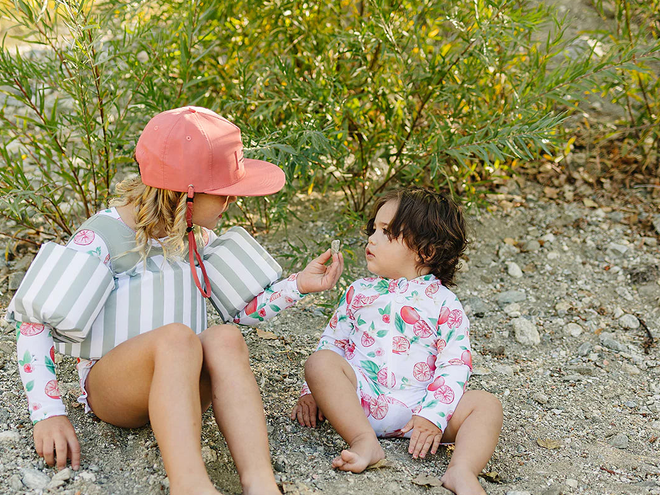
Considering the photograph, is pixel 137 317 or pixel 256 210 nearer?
pixel 137 317

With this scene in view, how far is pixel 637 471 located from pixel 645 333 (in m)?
0.88

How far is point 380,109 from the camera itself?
9.45ft

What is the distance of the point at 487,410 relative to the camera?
6.91ft

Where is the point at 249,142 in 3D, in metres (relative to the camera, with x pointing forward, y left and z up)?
(2.49, 0.25, 0.32)

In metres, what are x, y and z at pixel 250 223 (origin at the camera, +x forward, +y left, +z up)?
(3.07, 0.30, 0.09)

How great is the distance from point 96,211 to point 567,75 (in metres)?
1.66

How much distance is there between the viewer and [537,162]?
12.5ft

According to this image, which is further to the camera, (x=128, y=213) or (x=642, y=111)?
(x=642, y=111)

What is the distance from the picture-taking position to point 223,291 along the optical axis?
2179mm

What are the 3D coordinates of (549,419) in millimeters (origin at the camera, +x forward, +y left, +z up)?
(2392, -635, -500)

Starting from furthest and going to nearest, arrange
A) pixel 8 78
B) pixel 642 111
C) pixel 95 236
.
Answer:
1. pixel 642 111
2. pixel 8 78
3. pixel 95 236

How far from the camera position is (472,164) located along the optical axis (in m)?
3.30

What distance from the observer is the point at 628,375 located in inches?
106

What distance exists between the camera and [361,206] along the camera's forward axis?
10.3ft

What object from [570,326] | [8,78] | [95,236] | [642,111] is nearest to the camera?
[95,236]

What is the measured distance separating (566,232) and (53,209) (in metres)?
2.06

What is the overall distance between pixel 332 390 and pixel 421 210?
55cm

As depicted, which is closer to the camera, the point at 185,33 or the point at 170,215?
the point at 170,215

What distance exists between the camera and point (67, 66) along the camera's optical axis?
8.01 feet

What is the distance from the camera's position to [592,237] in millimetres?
3431

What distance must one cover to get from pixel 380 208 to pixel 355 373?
1.56ft

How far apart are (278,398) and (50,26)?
4.12 ft
